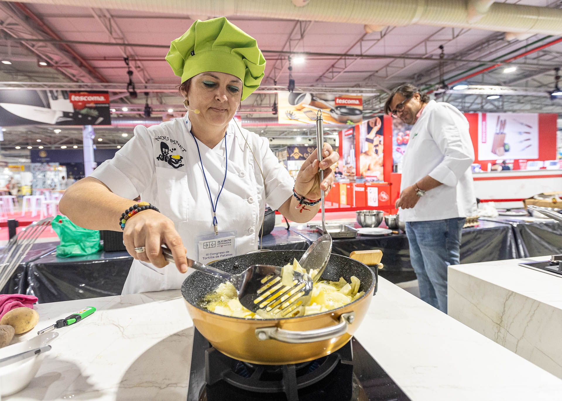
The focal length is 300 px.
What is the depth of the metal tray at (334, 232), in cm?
279.1
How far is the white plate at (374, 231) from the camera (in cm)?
296.7
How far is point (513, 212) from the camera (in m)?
3.645
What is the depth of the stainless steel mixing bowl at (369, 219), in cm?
322.1
